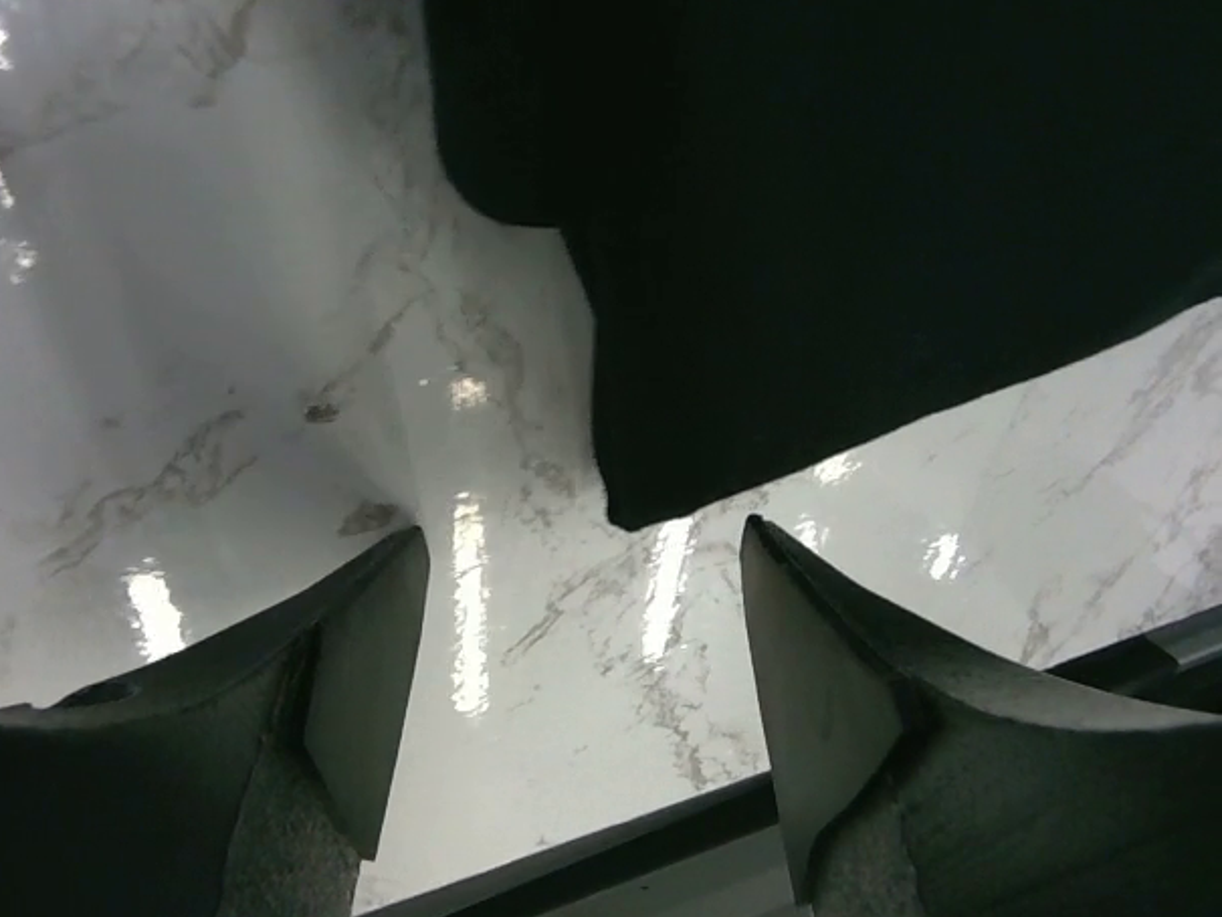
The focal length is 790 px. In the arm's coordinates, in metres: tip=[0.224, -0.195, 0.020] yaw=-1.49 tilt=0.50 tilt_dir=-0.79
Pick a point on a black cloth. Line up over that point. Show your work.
Black cloth: pixel (913, 225)
Where the gripper would land: (550, 502)
Gap right in the picture: about 0.083 m
Gap up in the picture: about 0.046 m
Picture right, in the arm's axes = (cos(yaw), sin(yaw)) = (cos(-1.49), sin(-1.49)) = (0.081, -0.997)
Picture up, in the arm's axes = (-sin(yaw), cos(yaw)) = (0.997, 0.081)
Move = gap right * picture right + gap up * picture up = 0.083 * (0.081, -0.997) + 0.046 * (0.997, 0.081) = (0.053, -0.079) m
Goal = tip + move = (0.224, -0.195) + (0.053, -0.079) = (0.277, -0.274) m
Distance to move = sqrt(0.053^2 + (-0.079)^2) = 0.095 m
Lined up to begin with (within 0.02 m)? 0.095 >= 0.02, so no
